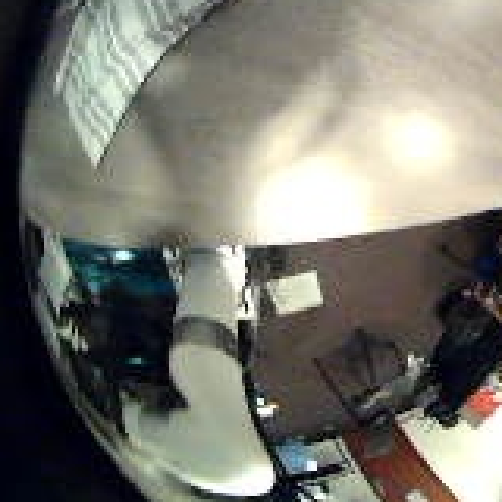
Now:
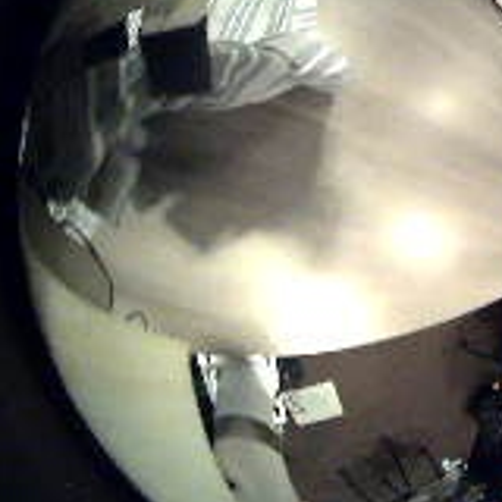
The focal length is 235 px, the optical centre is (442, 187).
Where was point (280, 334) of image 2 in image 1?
[242, 224]
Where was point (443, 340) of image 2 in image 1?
[426, 240]
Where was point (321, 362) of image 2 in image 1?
[304, 252]
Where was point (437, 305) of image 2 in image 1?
[427, 206]
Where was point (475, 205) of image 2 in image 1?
[491, 99]
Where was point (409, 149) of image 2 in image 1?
[422, 8]
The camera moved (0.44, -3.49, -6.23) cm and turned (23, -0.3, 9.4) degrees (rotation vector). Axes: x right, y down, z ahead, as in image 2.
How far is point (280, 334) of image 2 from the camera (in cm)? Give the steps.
Same point in image 1: (242, 224)
Lens distortion: too large to triangulate
Depth by eye ≈ 23.1 cm
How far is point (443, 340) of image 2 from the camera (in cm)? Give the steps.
Same point in image 1: (426, 240)
Lens distortion: too large to triangulate
Depth by eye ≈ 138.1 cm
